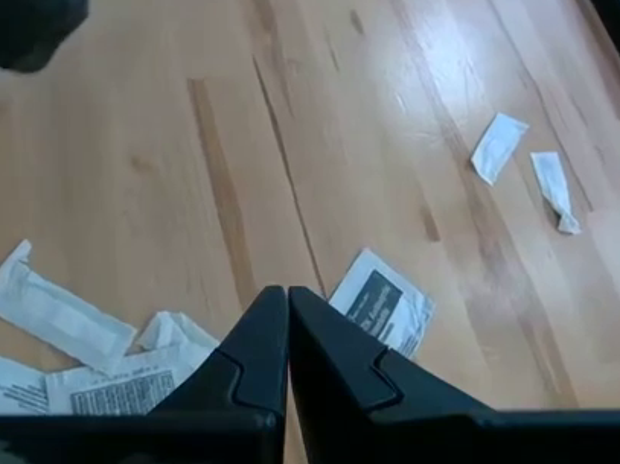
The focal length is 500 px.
The surface at (70, 350) sits 0.188 m from the camera.
The 3D distance between the surface at (457, 125) and the surface at (325, 320) comes to 0.282 m.
The vector from the surface at (70, 350) to the surface at (183, 134) has a length of 0.117 m.
